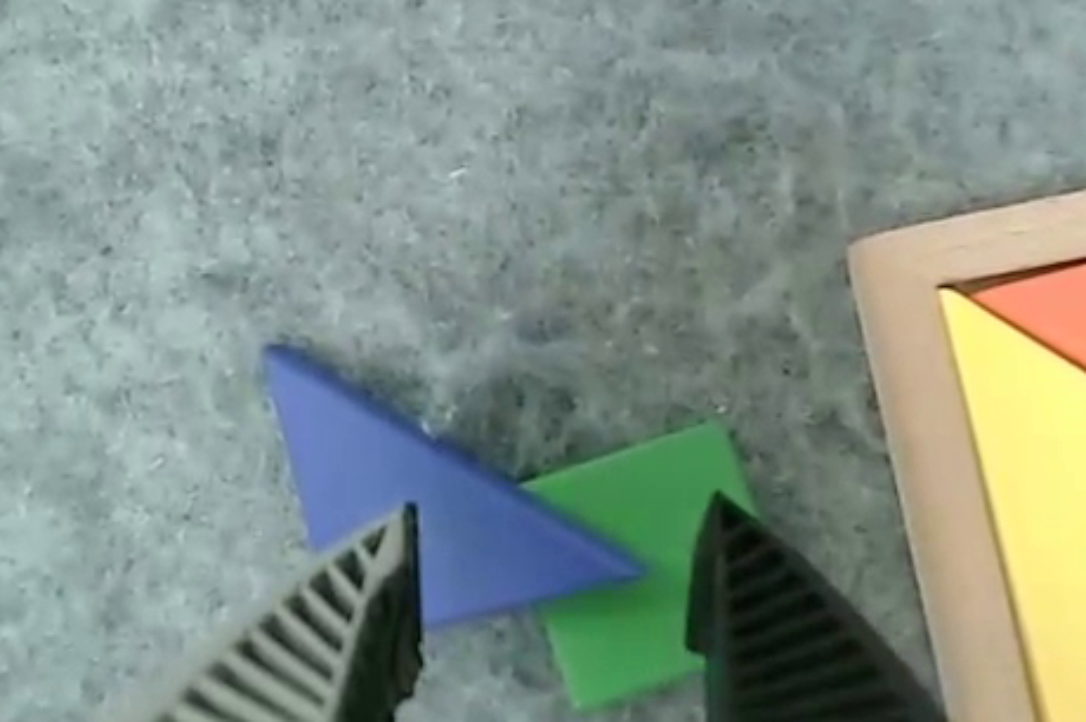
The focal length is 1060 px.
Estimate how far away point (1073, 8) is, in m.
0.179
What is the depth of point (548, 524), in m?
0.150
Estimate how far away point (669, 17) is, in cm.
17.8
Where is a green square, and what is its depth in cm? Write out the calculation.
Position in the image: (652, 567)
Endpoints: (614, 453), (685, 676)
Size in pixels = sqrt((685 - 614)**2 + (676 - 453)**2) = 234 px
True size ~ 3.5 cm
Distance = focal length * true size / size in pixels = 1060 * 3.5 / 234 = 15.9 cm
